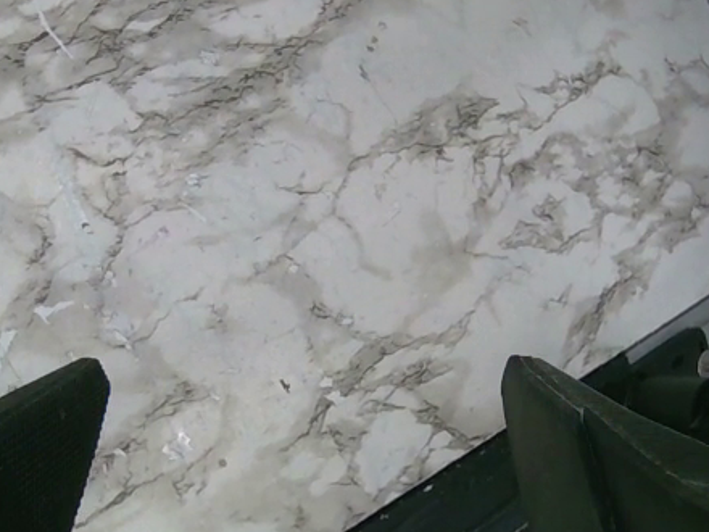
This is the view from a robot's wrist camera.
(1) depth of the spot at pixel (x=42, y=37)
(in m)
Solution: 0.335 metres
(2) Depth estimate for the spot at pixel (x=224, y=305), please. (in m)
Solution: 0.372 metres
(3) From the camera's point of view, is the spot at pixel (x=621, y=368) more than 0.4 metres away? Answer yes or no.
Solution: yes
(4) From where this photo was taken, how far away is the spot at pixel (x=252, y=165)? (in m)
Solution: 0.388 metres
